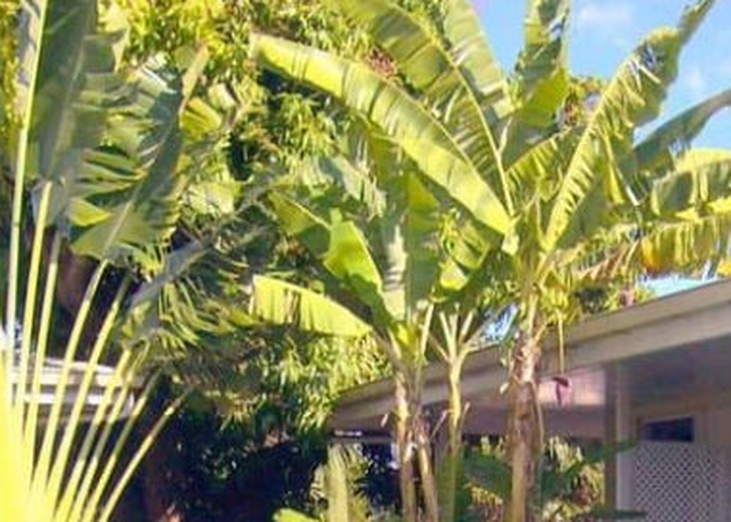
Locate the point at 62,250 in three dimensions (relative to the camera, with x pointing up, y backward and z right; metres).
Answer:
(0.10, -13.95, -2.81)

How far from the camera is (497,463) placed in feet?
37.0

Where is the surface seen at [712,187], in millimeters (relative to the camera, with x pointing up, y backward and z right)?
(486, -9934, 2292)

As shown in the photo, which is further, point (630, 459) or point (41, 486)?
point (630, 459)

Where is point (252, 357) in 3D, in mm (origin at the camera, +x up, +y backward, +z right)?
(-828, -12796, -967)

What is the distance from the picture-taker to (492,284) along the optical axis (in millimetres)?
10958

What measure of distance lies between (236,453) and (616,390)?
4.29 m

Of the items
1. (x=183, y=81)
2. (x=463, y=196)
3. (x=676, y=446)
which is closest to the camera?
(x=463, y=196)

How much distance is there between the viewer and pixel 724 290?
9.62 metres

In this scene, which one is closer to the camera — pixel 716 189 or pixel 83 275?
pixel 716 189

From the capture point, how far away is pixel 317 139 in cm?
1367

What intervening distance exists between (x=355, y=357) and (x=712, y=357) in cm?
375

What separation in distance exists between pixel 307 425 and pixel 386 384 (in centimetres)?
111

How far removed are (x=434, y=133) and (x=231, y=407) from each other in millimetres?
4365

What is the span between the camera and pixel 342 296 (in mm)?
12635

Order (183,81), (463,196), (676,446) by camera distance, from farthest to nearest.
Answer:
(676,446) → (183,81) → (463,196)

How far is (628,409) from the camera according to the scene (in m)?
14.5

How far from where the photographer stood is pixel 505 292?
1117 centimetres

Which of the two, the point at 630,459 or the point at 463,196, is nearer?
the point at 463,196

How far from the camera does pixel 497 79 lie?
416 inches

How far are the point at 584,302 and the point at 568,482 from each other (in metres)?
4.19

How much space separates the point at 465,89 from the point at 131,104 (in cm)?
288

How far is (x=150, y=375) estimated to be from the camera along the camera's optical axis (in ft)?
42.4
